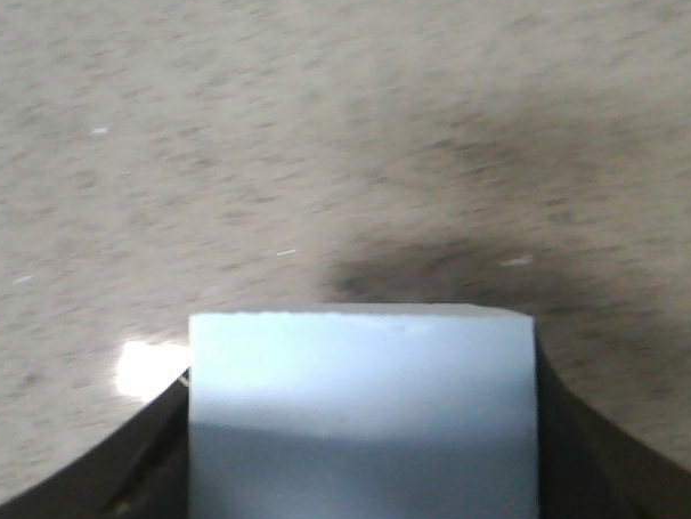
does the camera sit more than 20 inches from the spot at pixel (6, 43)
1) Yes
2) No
2

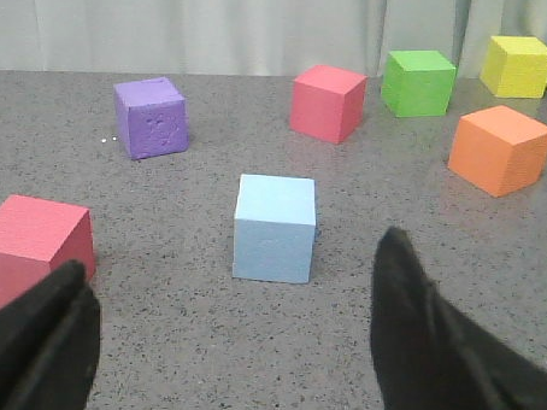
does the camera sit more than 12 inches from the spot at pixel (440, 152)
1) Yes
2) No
1

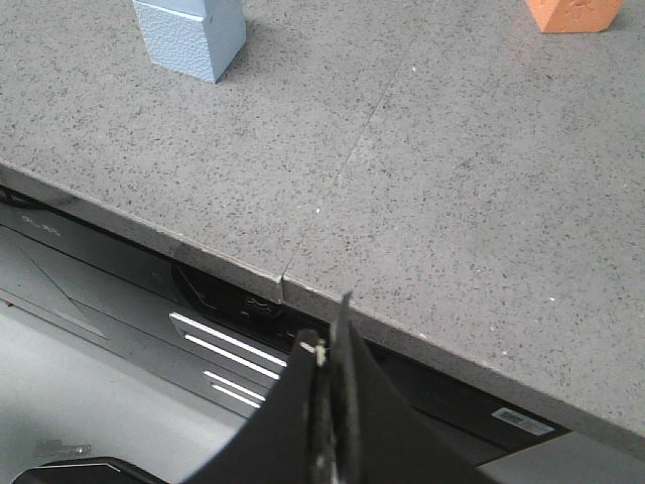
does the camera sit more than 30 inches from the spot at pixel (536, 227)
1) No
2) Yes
1

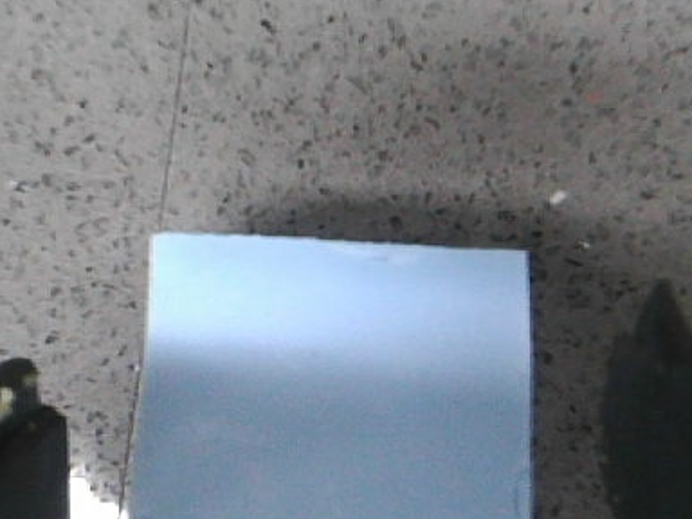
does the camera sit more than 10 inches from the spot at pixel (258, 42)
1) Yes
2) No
2

